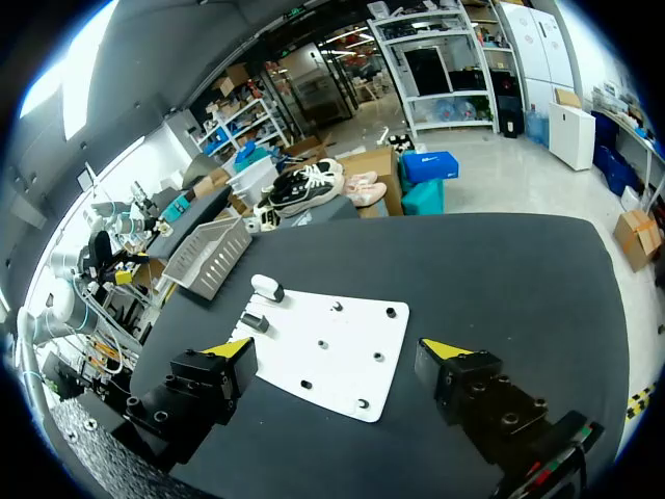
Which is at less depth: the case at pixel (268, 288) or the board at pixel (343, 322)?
board

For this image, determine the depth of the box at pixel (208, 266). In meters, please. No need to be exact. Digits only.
0.48

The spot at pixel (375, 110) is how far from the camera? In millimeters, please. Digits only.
4046

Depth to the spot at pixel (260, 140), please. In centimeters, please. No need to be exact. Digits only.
318

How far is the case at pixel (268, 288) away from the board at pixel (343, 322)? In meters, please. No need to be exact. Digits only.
0.14

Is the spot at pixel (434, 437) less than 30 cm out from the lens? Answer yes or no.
yes

